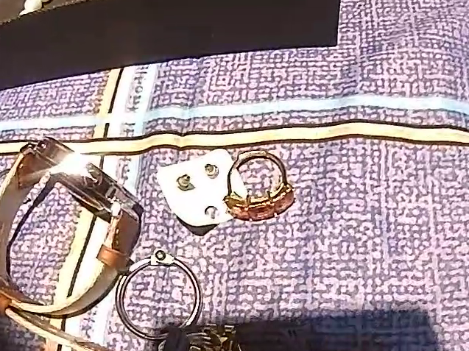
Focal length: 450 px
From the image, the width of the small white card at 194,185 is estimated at 1 inch.
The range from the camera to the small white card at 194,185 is 6 inches.
